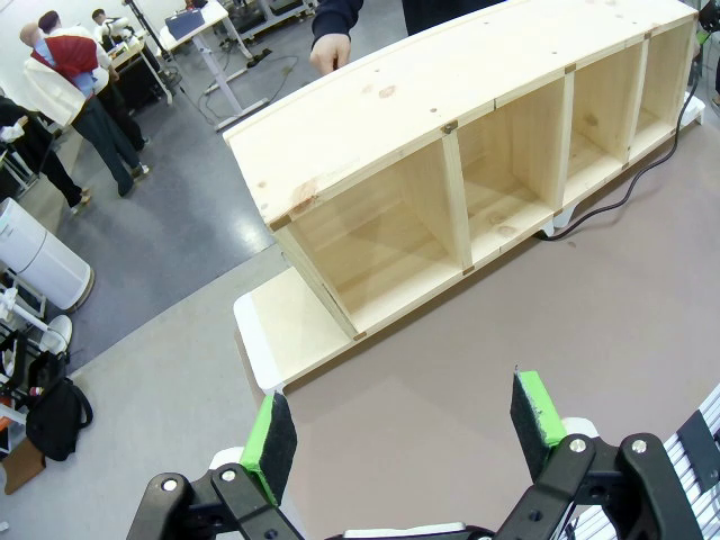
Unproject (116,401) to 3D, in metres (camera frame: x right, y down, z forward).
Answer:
(-1.189, 0.611, 1.686)

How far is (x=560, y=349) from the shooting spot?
55.7 cm

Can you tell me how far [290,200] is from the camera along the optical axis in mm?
377

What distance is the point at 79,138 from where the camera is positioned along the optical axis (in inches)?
152.05

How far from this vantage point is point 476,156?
2.274 feet

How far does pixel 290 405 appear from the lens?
0.636 meters

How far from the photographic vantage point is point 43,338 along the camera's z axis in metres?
1.922

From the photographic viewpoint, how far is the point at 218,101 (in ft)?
9.836

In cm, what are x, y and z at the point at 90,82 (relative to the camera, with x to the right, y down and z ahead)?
(-179.0, -128.6, 207.6)

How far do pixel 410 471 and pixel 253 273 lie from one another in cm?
146.8

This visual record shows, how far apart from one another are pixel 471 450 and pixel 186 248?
6.506 ft

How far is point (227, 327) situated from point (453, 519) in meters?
1.447

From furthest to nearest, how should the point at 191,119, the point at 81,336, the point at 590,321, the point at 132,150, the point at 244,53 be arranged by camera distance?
1. the point at 244,53
2. the point at 191,119
3. the point at 132,150
4. the point at 81,336
5. the point at 590,321

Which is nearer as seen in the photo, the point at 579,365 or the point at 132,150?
the point at 579,365

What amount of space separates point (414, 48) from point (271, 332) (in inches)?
18.81

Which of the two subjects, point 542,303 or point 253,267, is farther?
point 253,267

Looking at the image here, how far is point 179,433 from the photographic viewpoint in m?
1.511

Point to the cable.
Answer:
(615, 205)
